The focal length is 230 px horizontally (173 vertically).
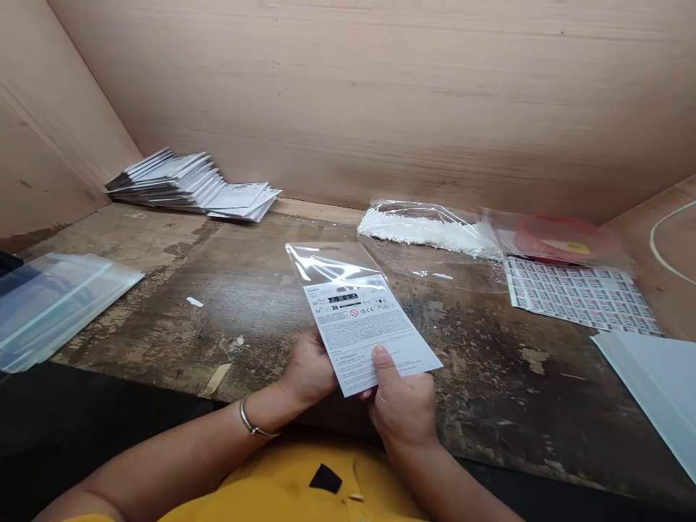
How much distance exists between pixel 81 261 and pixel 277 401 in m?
0.467

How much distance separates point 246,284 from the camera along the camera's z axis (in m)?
0.398

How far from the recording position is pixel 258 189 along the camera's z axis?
553 millimetres

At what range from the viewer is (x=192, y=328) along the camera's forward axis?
320mm

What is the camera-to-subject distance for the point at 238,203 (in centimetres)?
50.4

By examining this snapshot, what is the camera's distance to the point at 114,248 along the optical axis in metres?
0.404

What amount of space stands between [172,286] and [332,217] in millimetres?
405

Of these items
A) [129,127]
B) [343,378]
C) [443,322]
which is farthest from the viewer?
[129,127]

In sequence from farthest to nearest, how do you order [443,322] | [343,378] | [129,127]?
[129,127] > [443,322] > [343,378]

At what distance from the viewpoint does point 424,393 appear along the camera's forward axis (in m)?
0.236

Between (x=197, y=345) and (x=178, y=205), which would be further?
(x=178, y=205)

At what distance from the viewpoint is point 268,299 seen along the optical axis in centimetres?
38.3

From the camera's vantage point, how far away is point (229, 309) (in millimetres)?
356

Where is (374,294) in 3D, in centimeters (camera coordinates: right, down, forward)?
(3.2, 5.8, 30.8)

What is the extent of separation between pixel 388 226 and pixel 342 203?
0.152 meters

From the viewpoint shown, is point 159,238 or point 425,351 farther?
point 159,238

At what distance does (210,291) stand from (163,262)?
0.139 metres

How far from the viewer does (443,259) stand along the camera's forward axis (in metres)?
0.549

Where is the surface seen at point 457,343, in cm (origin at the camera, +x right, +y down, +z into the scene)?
(16.8, 17.2, 39.2)

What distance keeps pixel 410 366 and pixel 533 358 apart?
262mm

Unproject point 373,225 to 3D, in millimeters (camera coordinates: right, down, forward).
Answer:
(55, -114, 561)

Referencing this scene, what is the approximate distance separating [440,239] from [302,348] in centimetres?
43.5
